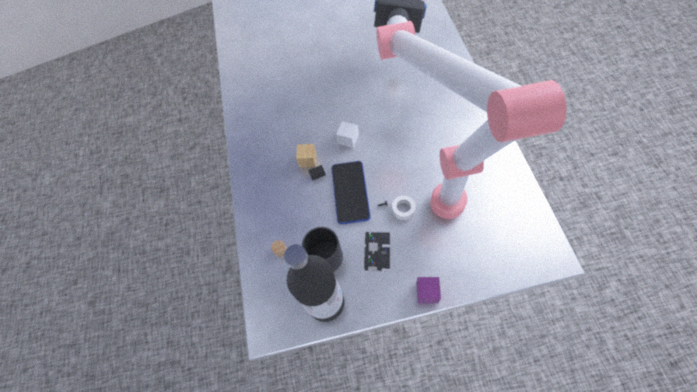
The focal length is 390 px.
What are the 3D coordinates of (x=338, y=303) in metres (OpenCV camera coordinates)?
(-0.018, 0.198, 0.724)

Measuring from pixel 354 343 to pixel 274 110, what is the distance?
1029mm

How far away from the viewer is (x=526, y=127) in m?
0.422

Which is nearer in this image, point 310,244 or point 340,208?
point 310,244

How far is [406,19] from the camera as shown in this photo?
782mm

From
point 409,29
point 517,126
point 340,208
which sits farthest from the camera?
point 340,208

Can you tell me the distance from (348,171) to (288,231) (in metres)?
0.194

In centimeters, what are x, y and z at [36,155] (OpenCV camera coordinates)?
(-174.1, -22.4, 220.2)

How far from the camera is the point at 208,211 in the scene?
6.386 ft

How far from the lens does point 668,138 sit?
6.260 ft

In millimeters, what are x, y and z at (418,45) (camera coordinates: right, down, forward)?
(112, -240, 628)

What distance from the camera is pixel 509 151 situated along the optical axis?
917mm

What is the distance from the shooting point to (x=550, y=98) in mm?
414

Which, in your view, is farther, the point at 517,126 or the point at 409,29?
the point at 409,29

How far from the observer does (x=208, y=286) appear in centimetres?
177.1

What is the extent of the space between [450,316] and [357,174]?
0.978m

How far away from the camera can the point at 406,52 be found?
2.142 ft

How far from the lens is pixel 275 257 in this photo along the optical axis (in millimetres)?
849

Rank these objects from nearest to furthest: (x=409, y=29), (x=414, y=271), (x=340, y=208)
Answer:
(x=409, y=29) → (x=414, y=271) → (x=340, y=208)

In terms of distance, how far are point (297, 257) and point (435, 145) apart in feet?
1.768

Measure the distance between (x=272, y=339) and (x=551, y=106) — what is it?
63.2 centimetres

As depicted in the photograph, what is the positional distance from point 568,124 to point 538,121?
1.838 meters

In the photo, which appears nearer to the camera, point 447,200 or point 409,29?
point 409,29
